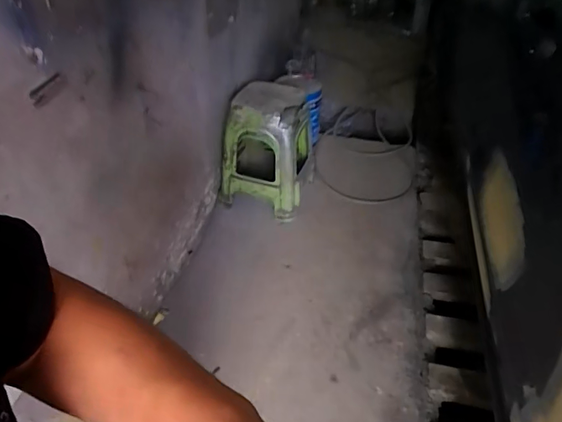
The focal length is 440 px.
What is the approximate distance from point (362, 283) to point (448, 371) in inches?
16.88

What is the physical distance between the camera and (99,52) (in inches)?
39.46

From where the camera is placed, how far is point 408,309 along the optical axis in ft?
5.27

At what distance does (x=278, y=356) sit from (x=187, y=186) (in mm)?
693

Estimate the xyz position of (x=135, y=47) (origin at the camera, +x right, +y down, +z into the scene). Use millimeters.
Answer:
(-364, -407, 1097)

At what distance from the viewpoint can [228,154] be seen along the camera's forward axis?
174.8cm

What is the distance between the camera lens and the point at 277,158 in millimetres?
1752

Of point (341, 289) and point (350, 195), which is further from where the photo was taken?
point (350, 195)

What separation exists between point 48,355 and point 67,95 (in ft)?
2.48

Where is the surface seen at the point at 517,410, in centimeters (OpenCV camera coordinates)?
(42.3, 35.6, 78.6)

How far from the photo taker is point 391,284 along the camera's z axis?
169.9 centimetres

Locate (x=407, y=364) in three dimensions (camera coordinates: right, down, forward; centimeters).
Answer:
(41.8, 50.8, 145.4)

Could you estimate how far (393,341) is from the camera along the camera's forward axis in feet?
4.96

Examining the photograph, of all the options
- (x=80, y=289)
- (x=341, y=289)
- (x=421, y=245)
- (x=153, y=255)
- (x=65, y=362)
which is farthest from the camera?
(x=421, y=245)

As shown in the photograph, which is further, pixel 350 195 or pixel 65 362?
pixel 350 195

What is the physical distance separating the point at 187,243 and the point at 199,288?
0.629 ft

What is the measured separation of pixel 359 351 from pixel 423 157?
3.697 ft

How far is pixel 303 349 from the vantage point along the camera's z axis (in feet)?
4.96

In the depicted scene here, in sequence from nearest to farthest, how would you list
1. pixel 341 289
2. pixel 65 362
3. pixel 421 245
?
pixel 65 362, pixel 341 289, pixel 421 245

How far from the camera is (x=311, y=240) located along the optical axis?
5.973ft

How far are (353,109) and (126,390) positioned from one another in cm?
240.5

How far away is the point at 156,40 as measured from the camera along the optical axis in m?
1.14

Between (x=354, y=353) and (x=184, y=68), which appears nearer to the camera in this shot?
(x=184, y=68)
